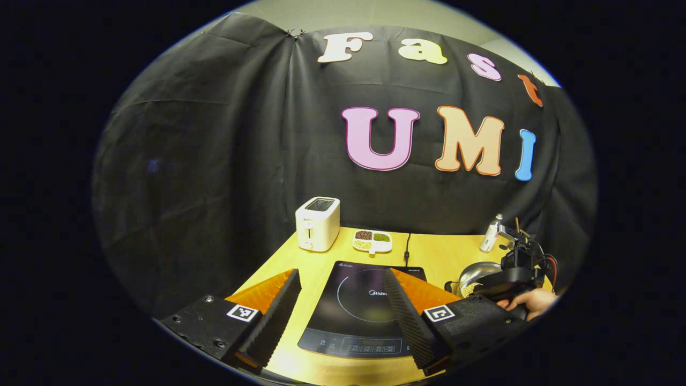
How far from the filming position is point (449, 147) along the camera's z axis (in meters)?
0.596

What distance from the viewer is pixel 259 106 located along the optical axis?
0.626 m

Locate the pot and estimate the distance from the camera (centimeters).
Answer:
(476, 274), 35.1 centimeters

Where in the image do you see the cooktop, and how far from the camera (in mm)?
[364, 305], 318 mm

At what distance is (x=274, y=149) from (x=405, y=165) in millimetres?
630

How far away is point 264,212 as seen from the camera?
0.815 meters

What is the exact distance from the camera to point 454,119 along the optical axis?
546 mm

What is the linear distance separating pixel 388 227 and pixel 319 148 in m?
0.540

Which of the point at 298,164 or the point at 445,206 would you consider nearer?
the point at 445,206

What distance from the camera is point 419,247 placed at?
641 millimetres

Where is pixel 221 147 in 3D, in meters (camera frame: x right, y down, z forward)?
(-0.452, -0.201, 0.493)

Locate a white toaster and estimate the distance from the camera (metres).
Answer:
(318, 222), 0.555 metres

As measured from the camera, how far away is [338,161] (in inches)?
30.55

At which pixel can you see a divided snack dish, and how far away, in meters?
(372,241), 0.663 meters

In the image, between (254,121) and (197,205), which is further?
(254,121)

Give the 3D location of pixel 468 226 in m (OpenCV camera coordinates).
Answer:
(0.633, 0.177, 0.687)

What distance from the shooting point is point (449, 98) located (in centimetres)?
52.7

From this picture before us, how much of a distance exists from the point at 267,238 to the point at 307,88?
0.928 meters

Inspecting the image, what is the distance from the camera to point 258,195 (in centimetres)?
76.4

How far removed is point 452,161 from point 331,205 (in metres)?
0.556
